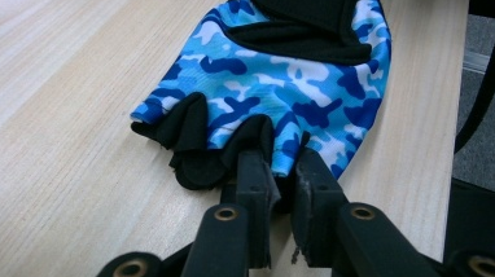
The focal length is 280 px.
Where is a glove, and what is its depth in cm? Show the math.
Position in the image: (271, 86)
Endpoints: (153, 91), (384, 91)
Span in pixels = 384 - 153 = 231 px
True span: about 8.5 cm
Distance = focal length * true span / span in pixels = 280 * 8.5 / 231 = 10.3 cm
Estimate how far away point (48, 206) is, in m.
0.11
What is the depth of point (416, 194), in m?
0.11
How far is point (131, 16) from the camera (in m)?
0.16
